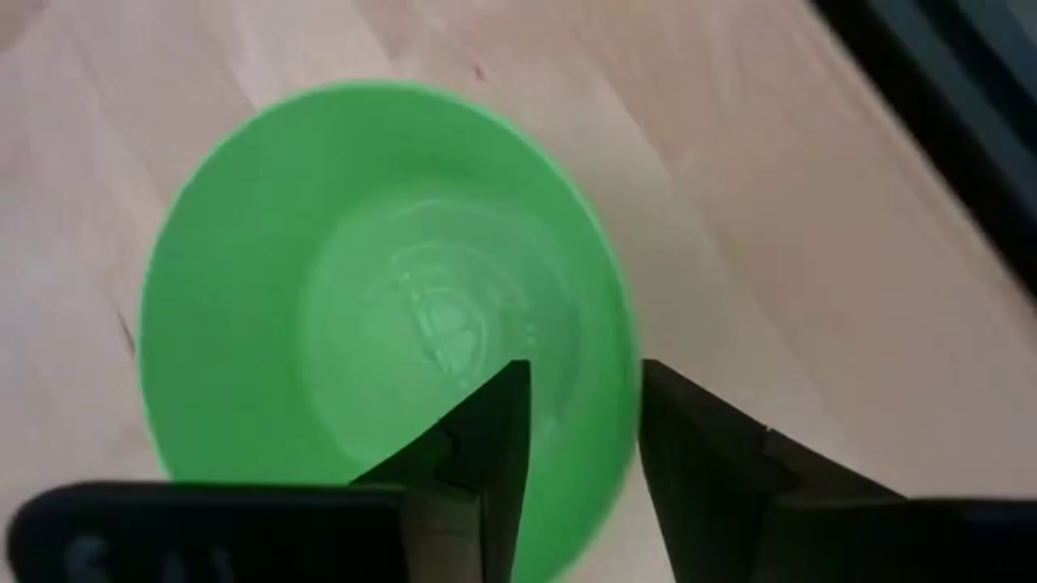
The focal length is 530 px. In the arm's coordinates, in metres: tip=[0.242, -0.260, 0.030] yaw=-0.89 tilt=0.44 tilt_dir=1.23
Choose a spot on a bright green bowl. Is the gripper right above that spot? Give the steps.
Bright green bowl: pixel (383, 259)
Going straight down, the gripper lands at: (584, 376)
Gap right in the image ≈ -0.052 m
Gap up in the image ≈ 0.030 m
Image right, in the arm's axes = (cos(yaw), sin(yaw)) = (cos(-0.89), sin(-0.89)) = (0.629, -0.777)
Image up, in the arm's axes = (-sin(yaw), cos(yaw)) = (0.777, 0.629)
Move = gap right × image right + gap up × image up = -0.052 × (0.629, -0.777) + 0.030 × (0.777, 0.629) = (-0.009, 0.059) m
Goal = tip + move = (0.242, -0.260) + (-0.009, 0.059) = (0.233, -0.201) m
Length of the move = √((-0.009)² + 0.059²) = 0.060 m
Lined up (within 0.02 m)? 0.060 ≥ 0.02, so no
